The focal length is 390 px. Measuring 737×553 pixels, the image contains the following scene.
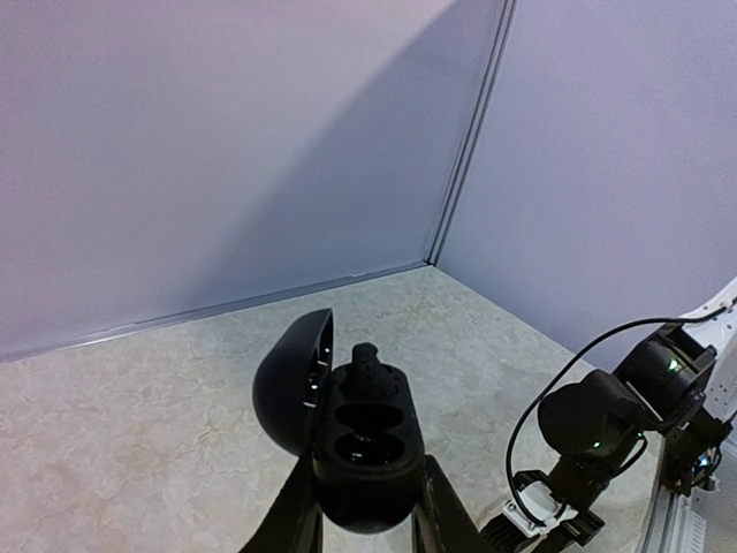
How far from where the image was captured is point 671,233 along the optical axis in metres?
0.65

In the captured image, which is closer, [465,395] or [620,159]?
[465,395]

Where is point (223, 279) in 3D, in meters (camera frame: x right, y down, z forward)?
(-0.241, 0.015, 0.640)

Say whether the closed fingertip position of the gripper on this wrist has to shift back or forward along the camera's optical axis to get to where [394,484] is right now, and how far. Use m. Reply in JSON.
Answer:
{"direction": "back", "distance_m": 0.025}

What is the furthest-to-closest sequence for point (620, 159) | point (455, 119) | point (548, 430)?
point (455, 119) → point (620, 159) → point (548, 430)

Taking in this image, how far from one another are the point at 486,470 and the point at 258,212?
523 mm

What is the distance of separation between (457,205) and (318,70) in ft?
1.90

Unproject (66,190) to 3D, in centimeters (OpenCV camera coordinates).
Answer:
(-37.8, -10.1, 39.0)

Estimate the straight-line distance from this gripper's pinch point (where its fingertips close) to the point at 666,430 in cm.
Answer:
31.2

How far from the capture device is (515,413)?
0.57m

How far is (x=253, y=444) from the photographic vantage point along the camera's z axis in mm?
414

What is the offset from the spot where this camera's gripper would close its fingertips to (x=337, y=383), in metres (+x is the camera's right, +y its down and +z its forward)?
(-0.008, -0.023, 0.008)

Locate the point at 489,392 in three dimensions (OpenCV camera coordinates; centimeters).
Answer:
(20.7, 20.2, 60.8)

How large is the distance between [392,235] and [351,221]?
15.6 cm

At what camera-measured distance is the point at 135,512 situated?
0.29 m

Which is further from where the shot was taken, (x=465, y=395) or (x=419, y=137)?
(x=419, y=137)

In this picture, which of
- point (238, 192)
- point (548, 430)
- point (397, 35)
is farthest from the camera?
point (397, 35)

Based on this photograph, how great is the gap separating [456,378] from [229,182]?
479 millimetres

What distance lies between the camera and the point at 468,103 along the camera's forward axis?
89.4 cm

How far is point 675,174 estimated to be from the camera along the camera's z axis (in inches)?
24.69

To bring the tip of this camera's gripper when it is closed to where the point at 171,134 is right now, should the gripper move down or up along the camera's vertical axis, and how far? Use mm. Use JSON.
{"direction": "up", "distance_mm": 236}

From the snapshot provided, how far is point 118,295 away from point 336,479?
0.57 meters

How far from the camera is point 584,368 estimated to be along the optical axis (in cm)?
74.3

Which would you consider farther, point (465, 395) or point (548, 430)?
point (465, 395)

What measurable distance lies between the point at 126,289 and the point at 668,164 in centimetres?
103.5

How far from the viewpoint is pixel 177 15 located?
1.257 ft

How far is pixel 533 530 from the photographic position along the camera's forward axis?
0.800 ft
